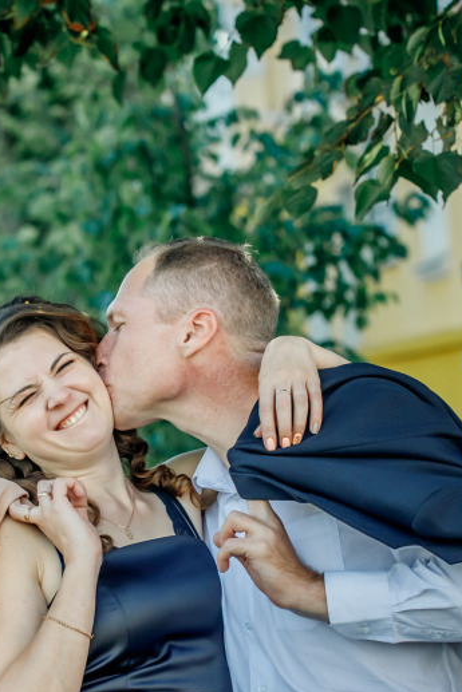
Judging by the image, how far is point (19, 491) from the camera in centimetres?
252

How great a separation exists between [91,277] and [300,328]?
1138 millimetres

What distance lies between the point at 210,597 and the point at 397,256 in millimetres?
3563

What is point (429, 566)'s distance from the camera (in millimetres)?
2314

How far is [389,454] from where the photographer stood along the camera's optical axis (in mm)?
2334

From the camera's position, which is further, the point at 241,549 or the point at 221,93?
the point at 221,93

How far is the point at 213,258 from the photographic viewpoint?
9.01 feet

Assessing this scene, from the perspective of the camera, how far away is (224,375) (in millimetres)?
2679

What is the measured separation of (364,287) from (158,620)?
3.68 metres

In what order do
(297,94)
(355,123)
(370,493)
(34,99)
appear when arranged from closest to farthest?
(370,493), (355,123), (297,94), (34,99)

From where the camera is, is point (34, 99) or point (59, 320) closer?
point (59, 320)

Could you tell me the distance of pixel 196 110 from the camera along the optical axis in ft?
19.7

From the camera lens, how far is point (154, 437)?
5.80m

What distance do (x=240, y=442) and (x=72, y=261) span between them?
377 cm

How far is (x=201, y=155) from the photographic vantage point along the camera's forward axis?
6.30 metres

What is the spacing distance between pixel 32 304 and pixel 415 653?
1.02 meters

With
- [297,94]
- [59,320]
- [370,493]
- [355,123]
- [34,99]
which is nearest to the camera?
[370,493]

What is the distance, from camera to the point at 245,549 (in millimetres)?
2356

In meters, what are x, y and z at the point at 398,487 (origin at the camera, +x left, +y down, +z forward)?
(-0.27, 0.23, 2.27)

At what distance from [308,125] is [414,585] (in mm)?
3949

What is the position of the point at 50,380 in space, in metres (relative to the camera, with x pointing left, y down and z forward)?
(0.35, 0.07, 2.66)

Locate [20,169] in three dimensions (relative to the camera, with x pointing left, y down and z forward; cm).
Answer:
(111, -94, 736)
